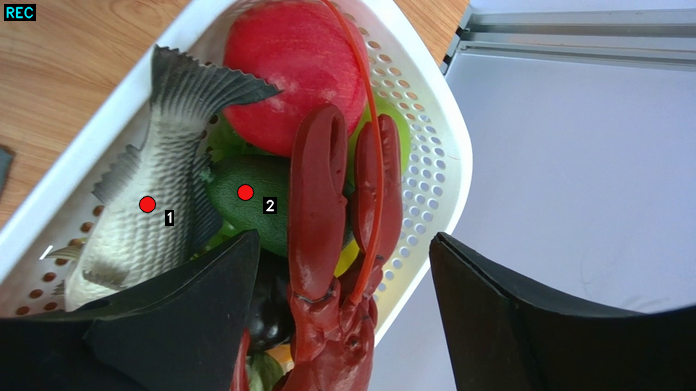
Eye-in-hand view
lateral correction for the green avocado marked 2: left
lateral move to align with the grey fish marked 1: 8.6 cm to the left
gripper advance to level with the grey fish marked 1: 1.3 cm
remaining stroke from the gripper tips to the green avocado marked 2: 2.8 cm
